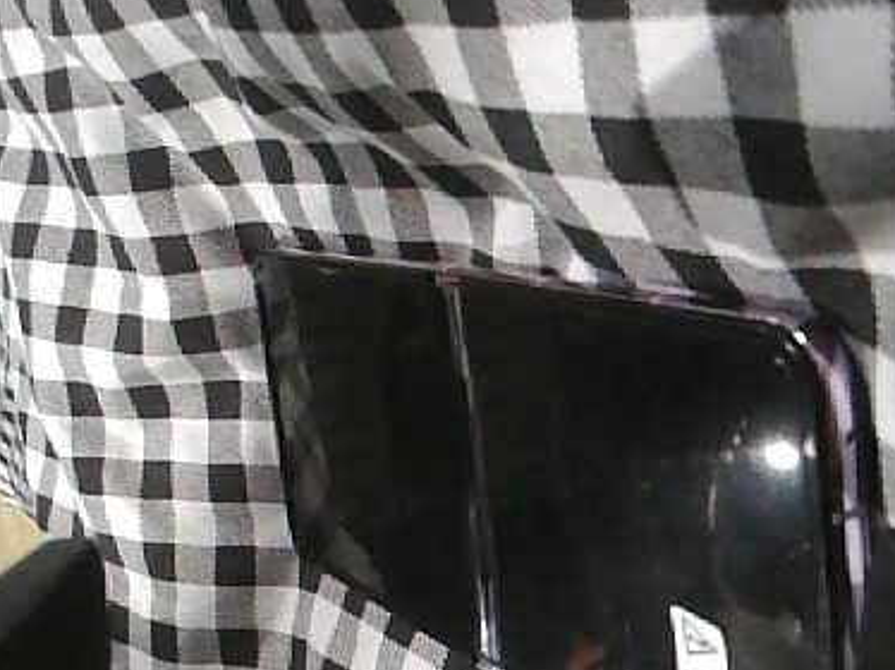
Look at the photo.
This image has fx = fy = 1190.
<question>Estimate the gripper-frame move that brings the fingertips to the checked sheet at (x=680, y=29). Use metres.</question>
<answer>right: 0.018 m / up: 0.057 m / forward: 0.015 m</answer>
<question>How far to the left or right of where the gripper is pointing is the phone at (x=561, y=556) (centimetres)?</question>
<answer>right: 1.0 cm</answer>
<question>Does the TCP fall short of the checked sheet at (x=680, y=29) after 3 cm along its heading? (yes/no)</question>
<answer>no</answer>
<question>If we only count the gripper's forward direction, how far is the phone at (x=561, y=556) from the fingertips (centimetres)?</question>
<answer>~5.1 cm</answer>
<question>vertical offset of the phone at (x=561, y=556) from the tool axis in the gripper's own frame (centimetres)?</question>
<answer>down: 2.5 cm</answer>
